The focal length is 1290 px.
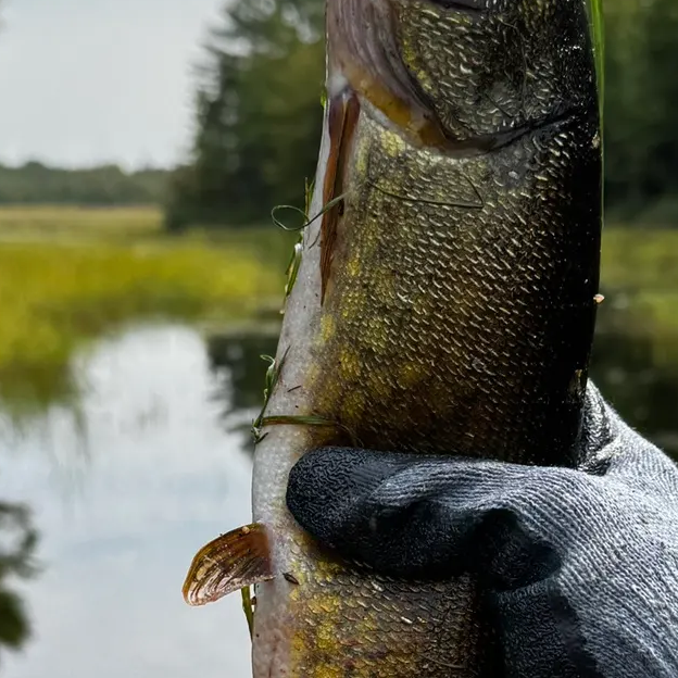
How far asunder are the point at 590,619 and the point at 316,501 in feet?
1.18

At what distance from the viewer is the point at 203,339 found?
19.4 metres

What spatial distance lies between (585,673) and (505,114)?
0.70 metres

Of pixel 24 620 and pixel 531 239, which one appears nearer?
pixel 531 239

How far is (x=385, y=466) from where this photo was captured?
162cm

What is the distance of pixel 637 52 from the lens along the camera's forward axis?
126 ft

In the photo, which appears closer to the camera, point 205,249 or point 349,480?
point 349,480

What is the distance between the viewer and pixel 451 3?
1.68 meters

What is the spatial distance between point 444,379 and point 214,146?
5673cm

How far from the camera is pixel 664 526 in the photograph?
1658 millimetres

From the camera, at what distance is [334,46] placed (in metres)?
1.73

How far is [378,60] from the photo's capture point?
1.68 meters

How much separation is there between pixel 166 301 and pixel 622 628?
22544mm

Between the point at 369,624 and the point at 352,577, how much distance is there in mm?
62

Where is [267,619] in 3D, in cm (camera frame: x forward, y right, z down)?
(168, -9, 36)

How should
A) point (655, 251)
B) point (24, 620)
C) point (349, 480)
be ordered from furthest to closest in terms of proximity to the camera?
point (655, 251) → point (24, 620) → point (349, 480)

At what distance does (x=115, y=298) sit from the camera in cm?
2265

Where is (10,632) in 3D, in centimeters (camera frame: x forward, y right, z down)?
(752, -189, 169)

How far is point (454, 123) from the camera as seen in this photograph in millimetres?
1654

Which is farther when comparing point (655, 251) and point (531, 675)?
point (655, 251)

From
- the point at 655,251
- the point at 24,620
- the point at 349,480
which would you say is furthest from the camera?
the point at 655,251

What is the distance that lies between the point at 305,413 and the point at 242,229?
48.3 m

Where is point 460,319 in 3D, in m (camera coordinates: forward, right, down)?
(1.62, 0.15, -0.02)
